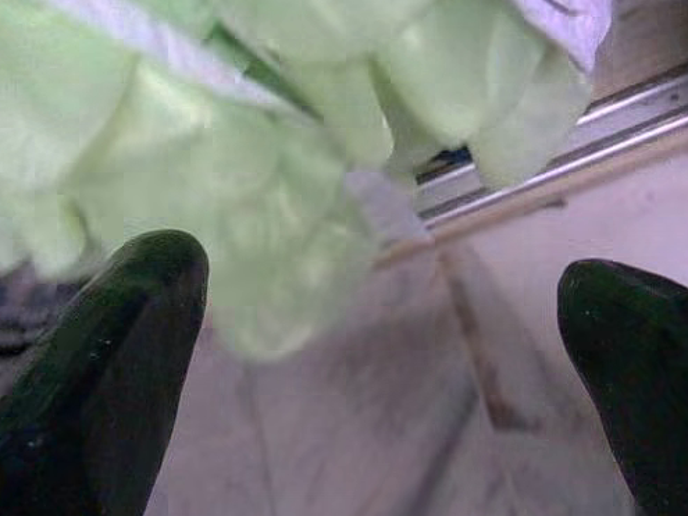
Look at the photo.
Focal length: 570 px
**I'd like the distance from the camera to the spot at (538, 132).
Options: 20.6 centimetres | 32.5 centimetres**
32.5 centimetres

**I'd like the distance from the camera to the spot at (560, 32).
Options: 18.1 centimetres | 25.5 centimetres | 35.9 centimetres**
25.5 centimetres

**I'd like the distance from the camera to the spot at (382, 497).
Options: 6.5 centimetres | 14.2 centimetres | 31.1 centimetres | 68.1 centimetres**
68.1 centimetres

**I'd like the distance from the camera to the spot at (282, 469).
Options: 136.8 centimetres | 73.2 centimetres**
73.2 centimetres

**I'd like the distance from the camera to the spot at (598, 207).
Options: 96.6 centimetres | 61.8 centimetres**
61.8 centimetres

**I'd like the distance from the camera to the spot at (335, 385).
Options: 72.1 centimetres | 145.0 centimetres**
72.1 centimetres

